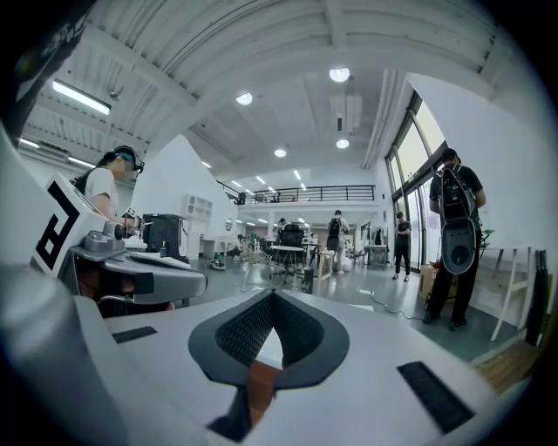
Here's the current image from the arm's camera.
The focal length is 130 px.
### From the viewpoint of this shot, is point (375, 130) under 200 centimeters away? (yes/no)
No

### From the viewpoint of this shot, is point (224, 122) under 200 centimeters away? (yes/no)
No

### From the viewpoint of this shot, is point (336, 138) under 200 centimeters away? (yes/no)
No

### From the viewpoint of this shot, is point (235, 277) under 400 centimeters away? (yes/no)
Yes

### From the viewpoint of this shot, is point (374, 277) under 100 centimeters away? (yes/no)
No

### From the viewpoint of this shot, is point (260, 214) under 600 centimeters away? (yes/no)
No

